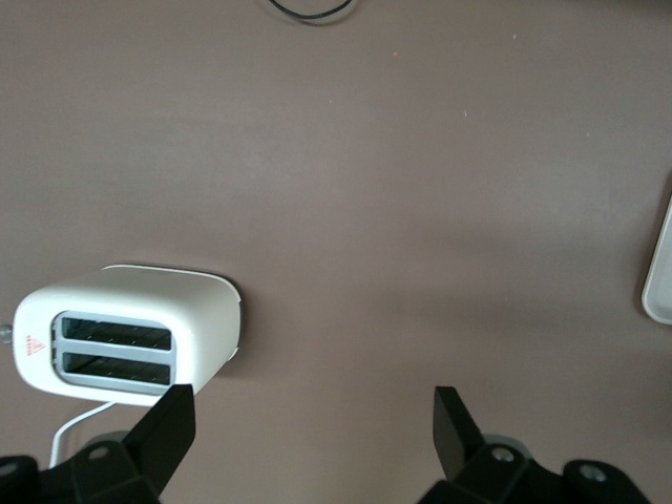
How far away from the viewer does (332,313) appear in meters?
0.596

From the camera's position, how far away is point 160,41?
562mm

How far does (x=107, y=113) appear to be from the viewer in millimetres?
580

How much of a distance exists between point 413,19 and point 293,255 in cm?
35.8

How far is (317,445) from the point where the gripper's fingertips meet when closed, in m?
0.516

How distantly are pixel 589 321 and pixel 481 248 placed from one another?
18.7cm

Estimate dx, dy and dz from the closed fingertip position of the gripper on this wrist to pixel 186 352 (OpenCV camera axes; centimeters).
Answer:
(-15.9, 4.4, 28.4)

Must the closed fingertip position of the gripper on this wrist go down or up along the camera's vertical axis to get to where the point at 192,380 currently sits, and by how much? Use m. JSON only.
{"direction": "down", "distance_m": 0.079}

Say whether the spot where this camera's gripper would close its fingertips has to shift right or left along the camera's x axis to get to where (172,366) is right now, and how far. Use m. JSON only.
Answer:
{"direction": "left", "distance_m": 0.178}

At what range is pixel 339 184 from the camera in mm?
571

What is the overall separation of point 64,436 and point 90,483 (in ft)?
2.386

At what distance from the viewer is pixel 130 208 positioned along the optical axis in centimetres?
59.7

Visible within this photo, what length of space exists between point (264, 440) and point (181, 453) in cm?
54.3

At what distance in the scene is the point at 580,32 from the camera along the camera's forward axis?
52.5cm

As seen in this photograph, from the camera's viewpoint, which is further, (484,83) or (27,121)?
(27,121)

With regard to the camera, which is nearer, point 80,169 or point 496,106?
point 496,106

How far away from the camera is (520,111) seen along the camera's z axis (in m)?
0.543

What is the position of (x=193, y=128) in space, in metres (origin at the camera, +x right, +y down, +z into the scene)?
(-0.207, -0.181, 0.575)

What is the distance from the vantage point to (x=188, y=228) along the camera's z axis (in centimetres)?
59.5

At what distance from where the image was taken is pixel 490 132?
1.801ft

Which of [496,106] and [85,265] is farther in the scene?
[85,265]

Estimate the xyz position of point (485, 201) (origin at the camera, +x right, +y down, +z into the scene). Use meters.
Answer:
(0.202, -0.077, 0.561)

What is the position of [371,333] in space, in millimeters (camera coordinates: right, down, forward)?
(47, 112, 596)

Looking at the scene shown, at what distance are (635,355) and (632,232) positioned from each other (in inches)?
6.93

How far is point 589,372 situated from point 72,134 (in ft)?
2.705
